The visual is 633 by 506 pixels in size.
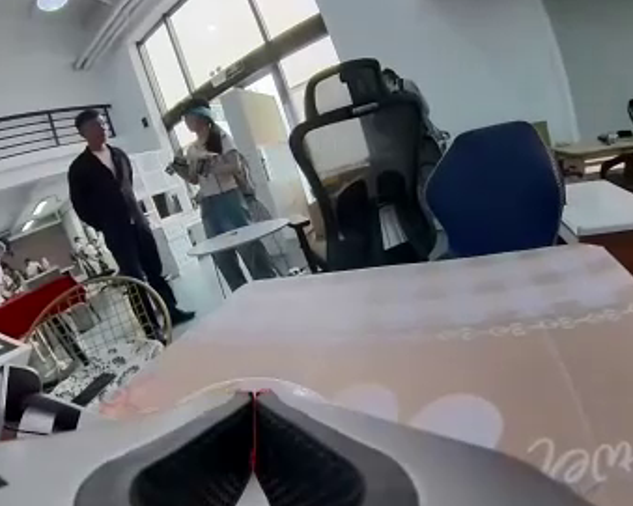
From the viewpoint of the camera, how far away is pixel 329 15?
2.932m

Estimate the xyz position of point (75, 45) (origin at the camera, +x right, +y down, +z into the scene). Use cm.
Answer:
(-461.6, -433.2, 358.4)

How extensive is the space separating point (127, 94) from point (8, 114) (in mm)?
2252

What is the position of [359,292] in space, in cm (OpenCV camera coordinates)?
(6.6, 5.9, 43.0)

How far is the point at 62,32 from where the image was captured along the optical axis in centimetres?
329.3

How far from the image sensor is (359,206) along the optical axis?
1.092 meters

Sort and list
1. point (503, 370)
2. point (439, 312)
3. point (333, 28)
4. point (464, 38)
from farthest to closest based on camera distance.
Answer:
point (333, 28) > point (464, 38) > point (439, 312) > point (503, 370)

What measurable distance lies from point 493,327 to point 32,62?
6921mm

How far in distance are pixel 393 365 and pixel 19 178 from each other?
5.608 metres

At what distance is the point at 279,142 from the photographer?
337.3cm

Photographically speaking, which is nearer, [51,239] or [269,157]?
[269,157]

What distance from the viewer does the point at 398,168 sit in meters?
1.065

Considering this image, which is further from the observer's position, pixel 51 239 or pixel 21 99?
pixel 51 239

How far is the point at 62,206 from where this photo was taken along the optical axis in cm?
498.6

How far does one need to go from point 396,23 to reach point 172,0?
3742mm

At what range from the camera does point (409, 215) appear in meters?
1.113

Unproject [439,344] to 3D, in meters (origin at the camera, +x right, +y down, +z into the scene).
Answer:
(0.126, 0.091, 0.277)

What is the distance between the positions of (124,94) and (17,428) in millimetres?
6192

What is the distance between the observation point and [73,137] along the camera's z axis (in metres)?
3.799

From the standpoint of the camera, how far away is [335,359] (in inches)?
11.77

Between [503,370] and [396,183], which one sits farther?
[396,183]

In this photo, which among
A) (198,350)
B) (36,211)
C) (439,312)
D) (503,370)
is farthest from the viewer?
(36,211)

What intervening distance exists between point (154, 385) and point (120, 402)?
0.168 feet
